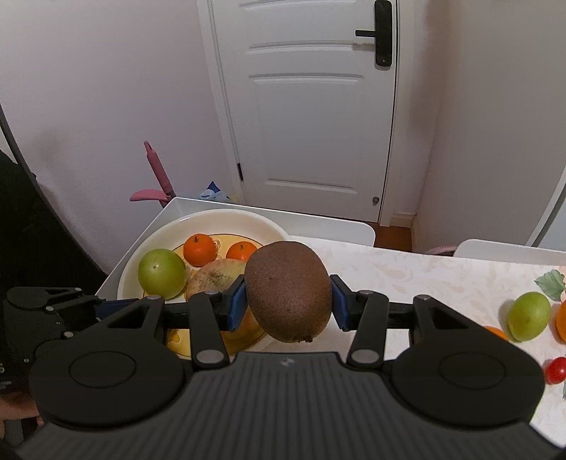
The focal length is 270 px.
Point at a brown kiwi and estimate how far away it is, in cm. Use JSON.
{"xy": [288, 290], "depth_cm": 11.2}
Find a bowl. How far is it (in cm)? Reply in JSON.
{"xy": [255, 221], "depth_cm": 31.6}
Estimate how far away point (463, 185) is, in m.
0.648
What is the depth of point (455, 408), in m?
0.034
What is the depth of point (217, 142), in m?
1.278
